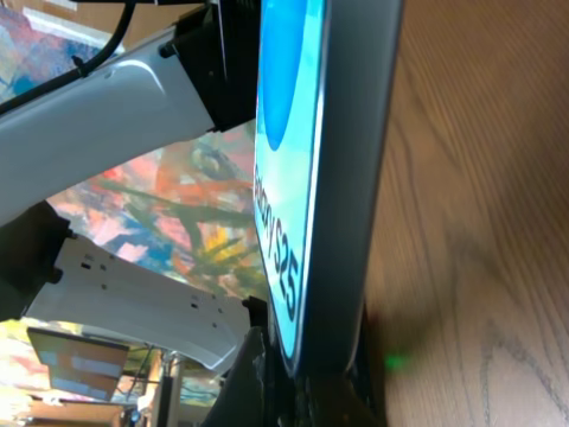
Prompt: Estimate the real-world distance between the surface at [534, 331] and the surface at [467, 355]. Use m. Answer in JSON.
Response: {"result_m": 0.065}

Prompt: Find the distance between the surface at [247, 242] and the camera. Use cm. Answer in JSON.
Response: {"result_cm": 126.0}

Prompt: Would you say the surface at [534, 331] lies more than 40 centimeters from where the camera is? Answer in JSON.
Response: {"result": false}

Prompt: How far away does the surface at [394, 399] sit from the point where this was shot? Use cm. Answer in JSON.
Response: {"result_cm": 40.8}

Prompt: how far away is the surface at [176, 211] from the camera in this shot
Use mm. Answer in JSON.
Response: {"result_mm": 1124}

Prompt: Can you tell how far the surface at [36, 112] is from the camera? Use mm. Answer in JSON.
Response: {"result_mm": 217}

